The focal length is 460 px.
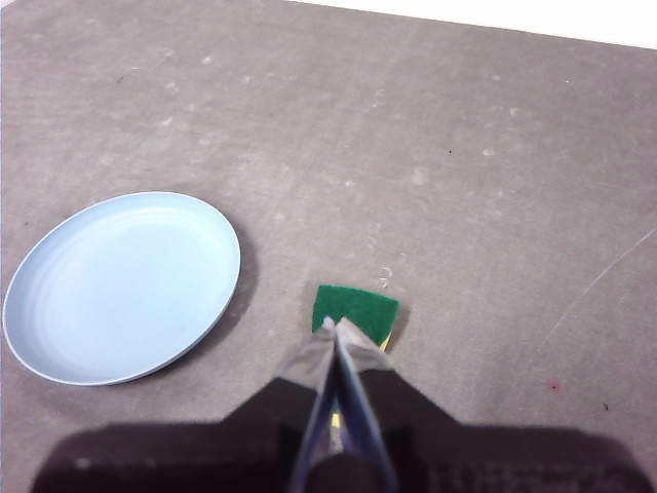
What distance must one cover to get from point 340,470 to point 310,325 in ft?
1.051

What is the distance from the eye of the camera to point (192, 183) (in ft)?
1.672

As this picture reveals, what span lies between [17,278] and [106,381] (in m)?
0.152

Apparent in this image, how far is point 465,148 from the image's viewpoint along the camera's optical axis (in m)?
0.525

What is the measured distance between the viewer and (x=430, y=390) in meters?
0.357

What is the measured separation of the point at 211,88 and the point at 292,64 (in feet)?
0.381

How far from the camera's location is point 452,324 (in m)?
0.391

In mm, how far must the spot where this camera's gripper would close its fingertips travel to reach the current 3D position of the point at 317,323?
237

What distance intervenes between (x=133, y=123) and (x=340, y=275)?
0.346 meters

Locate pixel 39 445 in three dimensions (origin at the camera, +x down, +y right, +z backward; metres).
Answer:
(0.149, -0.222, -0.345)

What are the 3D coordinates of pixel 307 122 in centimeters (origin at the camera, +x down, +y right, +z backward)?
(-15.0, -3.6, -56.7)

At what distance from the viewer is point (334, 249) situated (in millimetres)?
446

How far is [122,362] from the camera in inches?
14.82

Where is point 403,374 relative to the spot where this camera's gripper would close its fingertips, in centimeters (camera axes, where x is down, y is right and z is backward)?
(7.6, 5.3, -23.2)

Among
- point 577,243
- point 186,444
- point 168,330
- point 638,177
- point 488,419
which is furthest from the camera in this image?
point 638,177

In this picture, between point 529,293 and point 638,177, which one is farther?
point 638,177

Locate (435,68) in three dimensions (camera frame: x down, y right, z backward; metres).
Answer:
(-0.239, 0.133, -0.626)

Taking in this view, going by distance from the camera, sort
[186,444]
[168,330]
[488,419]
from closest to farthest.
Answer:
1. [186,444]
2. [488,419]
3. [168,330]

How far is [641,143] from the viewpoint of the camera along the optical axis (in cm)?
51.6

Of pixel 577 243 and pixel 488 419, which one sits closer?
pixel 488 419

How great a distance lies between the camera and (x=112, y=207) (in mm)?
469

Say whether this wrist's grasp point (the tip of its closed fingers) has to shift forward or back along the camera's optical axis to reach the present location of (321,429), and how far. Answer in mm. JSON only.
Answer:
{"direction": "back", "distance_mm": 32}

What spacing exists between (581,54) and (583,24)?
1.88 inches

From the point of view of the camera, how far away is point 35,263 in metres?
0.431

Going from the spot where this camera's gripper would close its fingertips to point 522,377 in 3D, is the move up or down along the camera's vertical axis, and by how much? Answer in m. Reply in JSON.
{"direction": "down", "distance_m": 0.077}

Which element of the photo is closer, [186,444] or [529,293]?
[186,444]

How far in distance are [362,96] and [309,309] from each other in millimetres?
317
